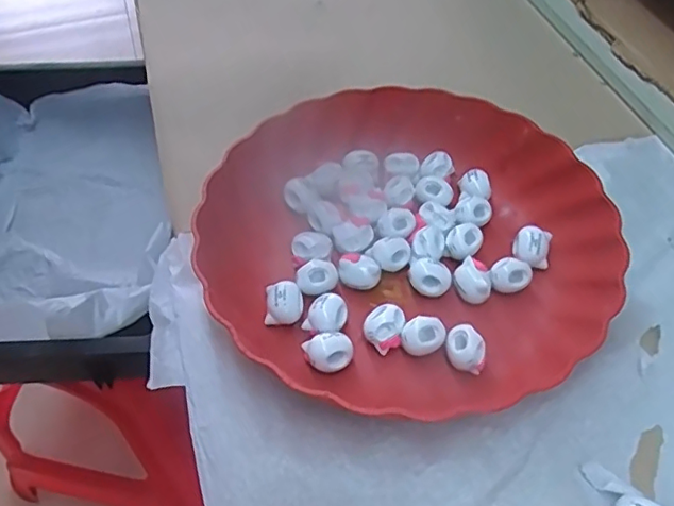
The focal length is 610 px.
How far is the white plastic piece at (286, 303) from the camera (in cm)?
36.1
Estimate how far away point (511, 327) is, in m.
0.358
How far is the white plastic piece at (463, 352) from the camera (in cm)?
34.4
